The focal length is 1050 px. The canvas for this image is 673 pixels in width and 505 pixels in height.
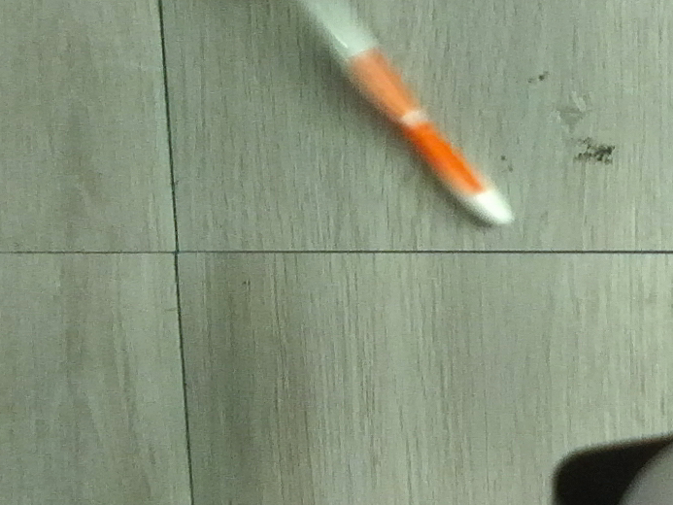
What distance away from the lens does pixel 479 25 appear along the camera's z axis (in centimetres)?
40.2

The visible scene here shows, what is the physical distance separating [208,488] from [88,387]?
68 millimetres

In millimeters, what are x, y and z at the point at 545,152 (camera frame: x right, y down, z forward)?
(82, -39, 405)

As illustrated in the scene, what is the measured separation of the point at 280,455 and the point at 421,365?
0.07m

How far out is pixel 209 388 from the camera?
46.4 centimetres

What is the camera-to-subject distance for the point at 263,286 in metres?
0.45

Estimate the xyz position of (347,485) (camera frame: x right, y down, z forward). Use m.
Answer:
(0.006, 0.098, 0.457)

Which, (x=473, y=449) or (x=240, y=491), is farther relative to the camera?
(x=240, y=491)

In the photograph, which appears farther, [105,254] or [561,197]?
[105,254]

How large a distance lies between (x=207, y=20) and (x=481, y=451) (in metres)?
0.21

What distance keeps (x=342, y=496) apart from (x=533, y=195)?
0.506 feet

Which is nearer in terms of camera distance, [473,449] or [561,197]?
[561,197]

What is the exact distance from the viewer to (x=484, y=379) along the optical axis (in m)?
0.43

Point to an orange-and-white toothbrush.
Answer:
[397,98]

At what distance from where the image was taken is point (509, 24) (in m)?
0.40

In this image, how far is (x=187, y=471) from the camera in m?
0.47

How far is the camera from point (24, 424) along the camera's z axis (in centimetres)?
49.1

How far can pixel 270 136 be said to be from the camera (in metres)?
0.43
